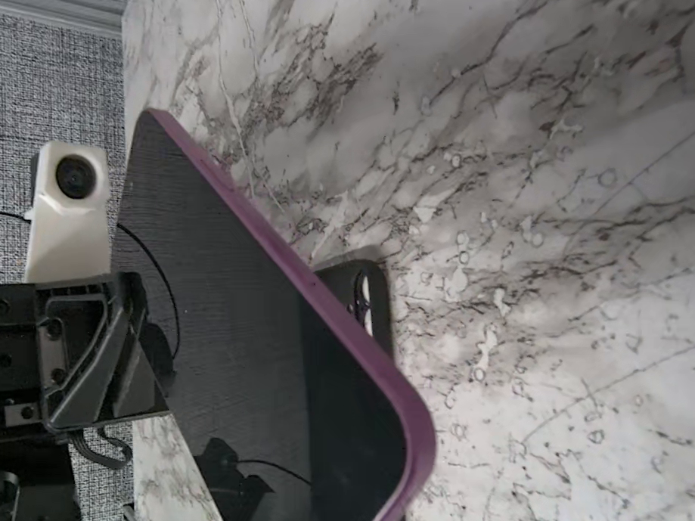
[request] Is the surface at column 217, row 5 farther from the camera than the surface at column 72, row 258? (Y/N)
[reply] Y.
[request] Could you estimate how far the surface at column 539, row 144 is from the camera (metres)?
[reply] Approx. 0.216m.
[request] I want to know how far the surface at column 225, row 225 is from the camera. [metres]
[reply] Approx. 0.127m.
